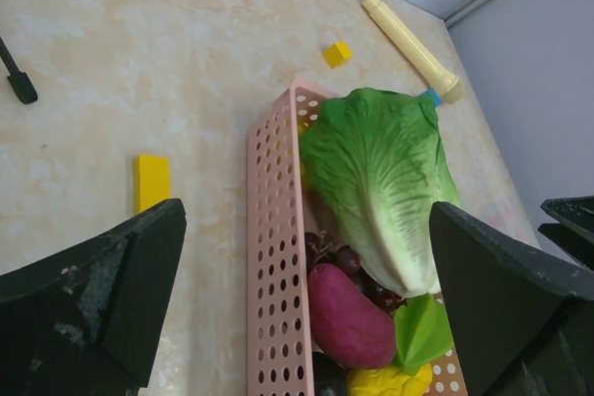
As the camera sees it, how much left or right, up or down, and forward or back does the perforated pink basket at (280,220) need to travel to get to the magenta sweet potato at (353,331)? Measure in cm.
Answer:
right 5.3 cm / down 7.0 cm / back 4.2 cm
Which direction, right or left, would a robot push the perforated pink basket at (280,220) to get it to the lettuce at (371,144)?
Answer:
right
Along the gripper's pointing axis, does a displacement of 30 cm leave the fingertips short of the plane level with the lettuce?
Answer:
no
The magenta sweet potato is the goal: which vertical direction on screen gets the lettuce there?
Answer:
down
